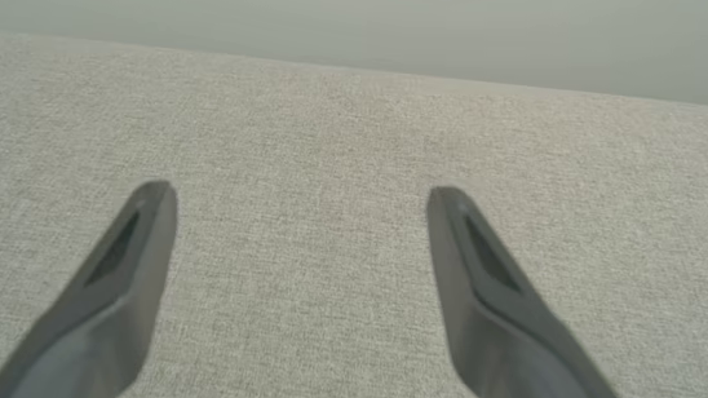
Which sits in front relative to the camera, the spot at pixel (249,188) or the spot at pixel (384,309)? spot at pixel (384,309)
Which sits in front relative to the camera, the spot at pixel (635,256) or the spot at pixel (87,326)? spot at pixel (87,326)
Which sits in front relative to the camera, the spot at pixel (677,88) or the spot at pixel (322,350)? spot at pixel (322,350)
Estimate the distance between the camera and the spot at pixel (127,309). Measure in centimeters. 8.2
how far is the spot at pixel (635,256) from the spot at pixel (677,88) in real life
Measure in centimeters. 39.0
